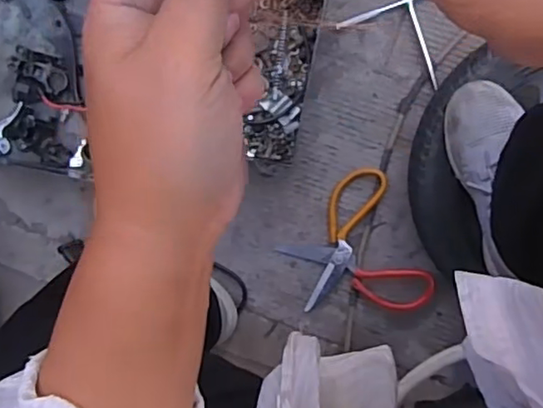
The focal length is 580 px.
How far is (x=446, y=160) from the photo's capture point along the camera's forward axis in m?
0.670

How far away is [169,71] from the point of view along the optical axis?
19.0cm

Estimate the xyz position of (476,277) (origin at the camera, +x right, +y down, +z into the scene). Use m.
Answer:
(0.149, 0.053, 0.427)

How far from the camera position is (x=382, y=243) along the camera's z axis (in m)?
0.763

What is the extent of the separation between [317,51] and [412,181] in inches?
8.00

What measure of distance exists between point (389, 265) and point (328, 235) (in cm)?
8.9

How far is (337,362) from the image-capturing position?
54.3 centimetres

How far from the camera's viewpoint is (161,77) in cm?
19.1

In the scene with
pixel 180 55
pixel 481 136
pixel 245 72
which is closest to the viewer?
pixel 180 55

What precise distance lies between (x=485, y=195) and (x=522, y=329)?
10.88 inches

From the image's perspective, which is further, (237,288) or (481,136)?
(237,288)

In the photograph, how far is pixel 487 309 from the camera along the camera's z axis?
402 millimetres

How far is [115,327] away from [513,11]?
178 millimetres

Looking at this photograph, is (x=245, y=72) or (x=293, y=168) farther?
(x=293, y=168)

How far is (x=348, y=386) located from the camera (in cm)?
50.7

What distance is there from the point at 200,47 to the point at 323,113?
569mm

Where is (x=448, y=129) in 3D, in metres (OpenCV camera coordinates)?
(0.197, -0.083, 0.654)

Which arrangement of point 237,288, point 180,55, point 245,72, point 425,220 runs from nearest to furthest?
point 180,55
point 245,72
point 425,220
point 237,288

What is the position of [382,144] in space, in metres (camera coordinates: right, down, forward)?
(0.143, -0.076, 0.754)

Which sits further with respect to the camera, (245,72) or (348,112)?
(348,112)

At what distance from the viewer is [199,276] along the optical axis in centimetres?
23.5

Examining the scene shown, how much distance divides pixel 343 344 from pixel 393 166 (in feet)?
0.796

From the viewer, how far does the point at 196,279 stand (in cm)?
23.4
